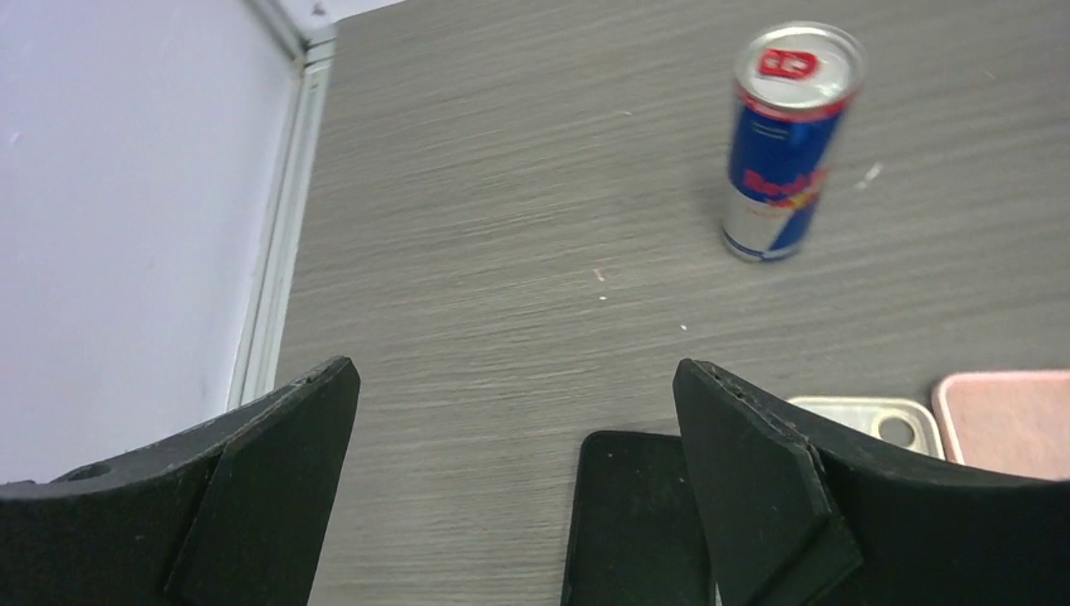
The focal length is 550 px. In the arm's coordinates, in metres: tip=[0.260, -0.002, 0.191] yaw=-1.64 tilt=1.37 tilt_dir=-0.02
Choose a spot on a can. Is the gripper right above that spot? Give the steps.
Can: at (784, 138)
Spot straight below the gripper: (610, 483)
Gap right in the image ≈ 0.103 m
Gap up in the image ≈ 0.128 m
Image right, in the arm's axes = (cos(yaw), sin(yaw)) = (cos(-1.64), sin(-1.64)) = (-0.069, -0.998)
Image up, in the arm's axes = (-sin(yaw), cos(yaw)) = (0.998, -0.069)
Move = gap right * image right + gap up * image up = 0.103 * (-0.069, -0.998) + 0.128 * (0.998, -0.069) = (0.121, -0.112) m
New position = tip + move = (0.260, -0.002) + (0.121, -0.112) = (0.381, -0.114) m
Length of the move = sqrt(0.121^2 + (-0.112)^2) = 0.165 m
Lined up (within 0.02 m)? 0.165 >= 0.02, so no
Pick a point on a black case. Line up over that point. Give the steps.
Black case: at (639, 518)
Spot straight below the gripper: (610, 483)
Gap right in the image ≈ 0.014 m
Gap up in the image ≈ -0.018 m
Image right, in the arm's axes = (cos(yaw), sin(yaw)) = (cos(-1.64), sin(-1.64)) = (-0.069, -0.998)
Image up, in the arm's axes = (-sin(yaw), cos(yaw)) = (0.998, -0.069)
Move = gap right * image right + gap up * image up = 0.014 * (-0.069, -0.998) + (-0.018) * (0.998, -0.069) = (-0.019, -0.013) m
New position = tip + move = (0.260, -0.002) + (-0.019, -0.013) = (0.241, -0.015) m
Length of the move = sqrt((-0.019)^2 + (-0.013)^2) = 0.023 m
Lined up already (within 0.02 m)? 0.023 >= 0.02, so no
